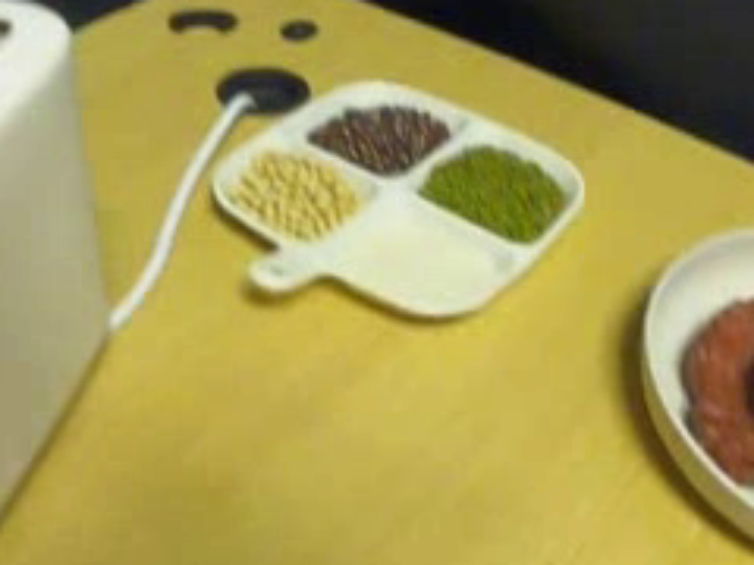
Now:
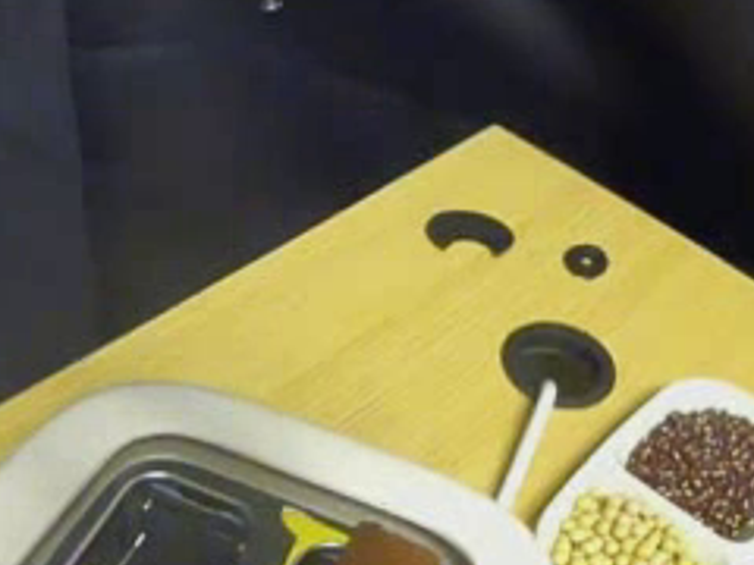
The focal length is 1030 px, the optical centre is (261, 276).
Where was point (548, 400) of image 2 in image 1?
[239, 105]
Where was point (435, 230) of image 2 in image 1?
[174, 23]
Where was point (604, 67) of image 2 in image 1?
out of view
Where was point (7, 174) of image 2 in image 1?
out of view
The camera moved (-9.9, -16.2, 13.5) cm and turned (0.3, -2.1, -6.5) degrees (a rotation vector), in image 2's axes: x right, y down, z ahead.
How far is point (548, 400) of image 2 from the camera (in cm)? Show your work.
Match in image 1: (239, 105)
Lens distortion: too large to triangulate
Estimated depth ≈ 41.8 cm
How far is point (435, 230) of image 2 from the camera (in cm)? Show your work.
Match in image 1: (174, 23)
Lens distortion: too large to triangulate
Estimated depth ≈ 52.6 cm
